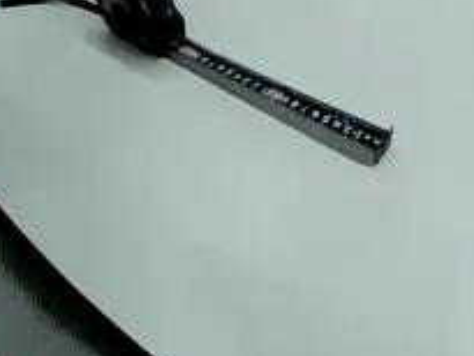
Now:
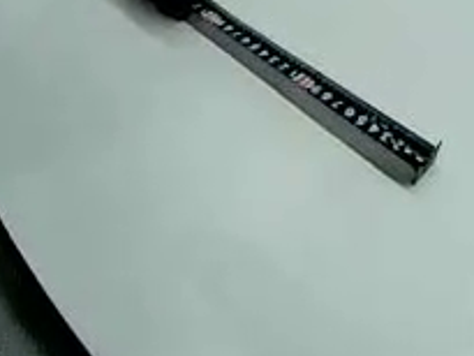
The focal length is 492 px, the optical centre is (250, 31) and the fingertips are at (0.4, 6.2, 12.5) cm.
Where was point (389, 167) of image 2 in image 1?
[353, 153]
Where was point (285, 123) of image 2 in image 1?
[262, 133]
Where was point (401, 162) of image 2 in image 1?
[362, 147]
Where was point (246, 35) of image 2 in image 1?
[220, 63]
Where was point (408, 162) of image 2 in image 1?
[368, 146]
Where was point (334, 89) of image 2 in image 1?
[300, 97]
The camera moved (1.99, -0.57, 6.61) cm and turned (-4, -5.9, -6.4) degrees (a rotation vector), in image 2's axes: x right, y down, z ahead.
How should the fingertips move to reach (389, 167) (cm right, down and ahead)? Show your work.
Same point in image 1: (353, 153)
Lens distortion: large, but it has little effect on this depth
Corrected for the turn = (353, 153) rotated by (4, 5.9, 6.4) degrees = (392, 133)
Disparity in y = 133 - 167 = -34 px
Pixels from centre = 133 - 31 = 102 px
Depth = (focal length * move down - pixels from centre * move ahead) / disparity = (492 * (-0.57) - 102 * 6.61) / (-34) = (-280.44 - 674.22) / (-34) = -954.66 / (-34) = 28.1 cm
Right of the camera: about 8.4 cm
Down from the camera: about 8.3 cm
From the fingertips = (right, down, depth) - fingertips = (8.4, 8.3, 28.1) - (0.4, 6.2, 12.5) = (8.0, 2.1, 15.6) cm
Is that point where the fingertips would close? no
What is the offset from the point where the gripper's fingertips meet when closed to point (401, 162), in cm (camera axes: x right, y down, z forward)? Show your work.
Same point in image 1: (362, 147)
Lens distortion: large, but it has little effect on this depth
Corrected for the turn = (362, 147) rotated by (4, 5.9, 6.4) degrees = (402, 129)
Disparity in y = 129 - 162 = -33 px
Pixels from centre = 129 - 31 = 98 px
Depth = (focal length * move down - pixels from centre * move ahead) / disparity = (492 * (-0.57) - 98 * 6.61) / (-33) = (-280.44 - 647.78) / (-33) = -928.22 / (-33) = 28.1 cm
Right of the camera: about 9.1 cm
Down from the camera: about 8.0 cm
From the fingertips = (right, down, depth) - fingertips = (9.1, 8.0, 28.1) - (0.4, 6.2, 12.5) = (8.7, 1.8, 15.6) cm
Is that point where the fingertips would close? no
